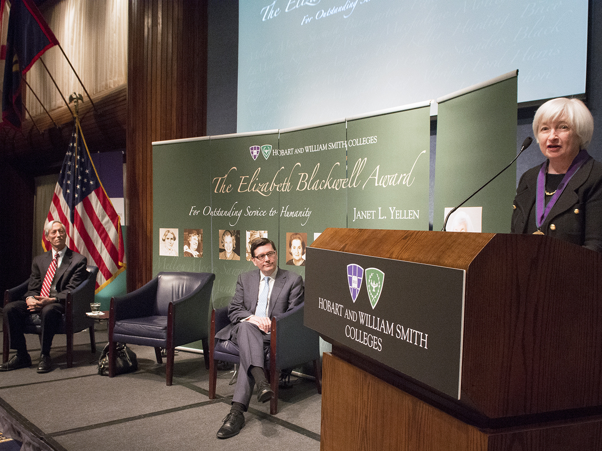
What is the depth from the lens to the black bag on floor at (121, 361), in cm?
453.1
